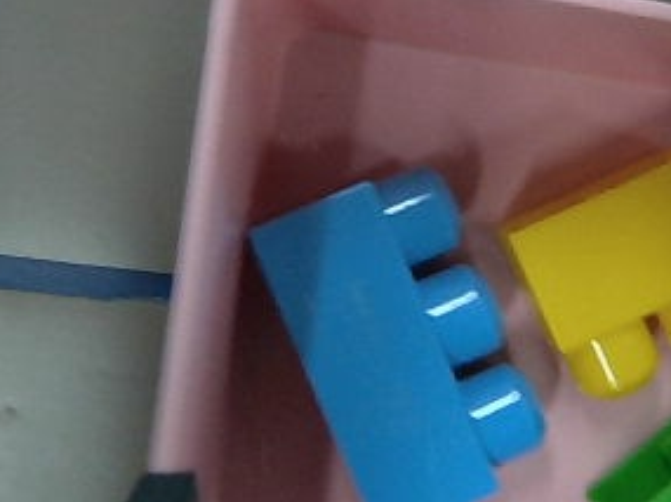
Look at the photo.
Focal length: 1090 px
the block seen at [384, 335] camera distance (m): 0.31
width of the block seen at [384, 335] in scene (m): 0.06
the block seen at [384, 335] overall length (m): 0.10
